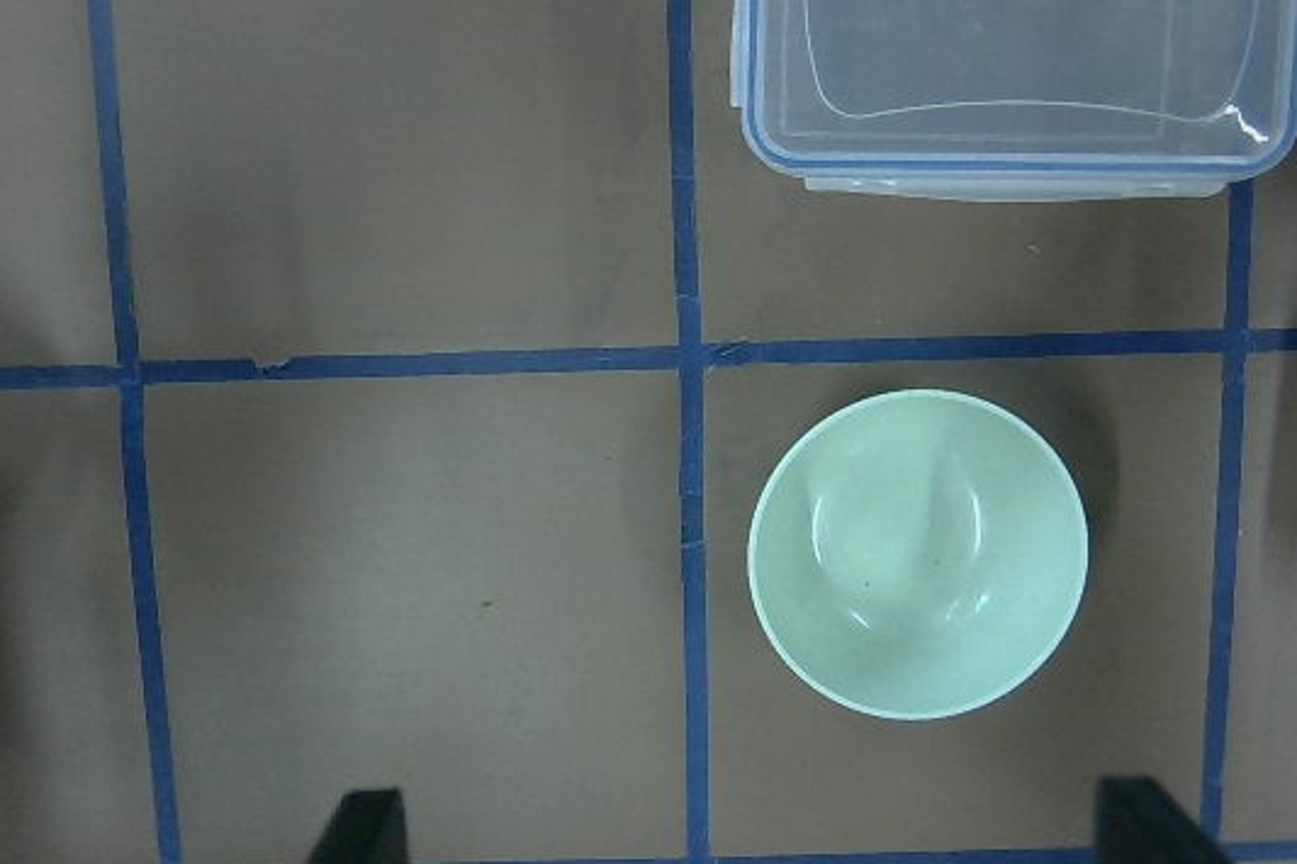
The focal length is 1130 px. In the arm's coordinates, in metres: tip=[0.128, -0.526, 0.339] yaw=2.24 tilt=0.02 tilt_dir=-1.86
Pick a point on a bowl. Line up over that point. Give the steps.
Bowl: at (916, 546)
Spot straight below the gripper: (698, 472)
Gap right in the picture ≈ 0.097 m
Gap up in the picture ≈ -0.034 m
Picture right, in the arm's axes = (cos(yaw), sin(yaw)) = (cos(2.24), sin(2.24)) = (-0.620, 0.784)
Picture up, in the arm's axes = (-sin(yaw), cos(yaw)) = (-0.784, -0.620)
Move = gap right · picture right + gap up · picture up = 0.097 · (-0.620, 0.784) + (-0.034) · (-0.784, -0.620) = (-0.033, 0.097) m
Target = tip + move = (0.128, -0.526) + (-0.033, 0.097) = (0.095, -0.429) m
Distance to move = √((-0.033)² + 0.097²) = 0.102 m
Already lined up (within 0.02 m)? 0.102 ≥ 0.02, so no
